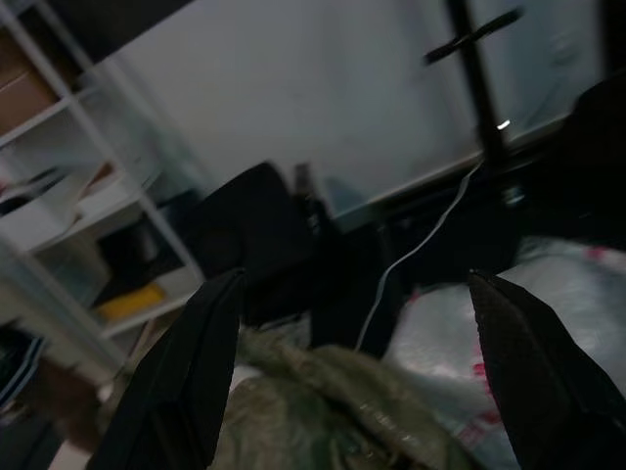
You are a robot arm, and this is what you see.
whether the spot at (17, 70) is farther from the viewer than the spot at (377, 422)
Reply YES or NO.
YES
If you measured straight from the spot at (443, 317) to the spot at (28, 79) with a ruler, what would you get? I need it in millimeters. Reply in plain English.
Looks like 1333 millimeters.
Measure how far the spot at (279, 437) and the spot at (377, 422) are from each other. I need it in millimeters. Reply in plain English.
roughly 146 millimeters
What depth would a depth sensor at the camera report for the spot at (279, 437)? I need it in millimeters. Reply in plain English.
Roughly 568 millimeters.
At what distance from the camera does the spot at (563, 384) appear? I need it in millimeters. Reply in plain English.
About 73 millimeters.
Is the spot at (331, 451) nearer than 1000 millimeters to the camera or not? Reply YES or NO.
YES
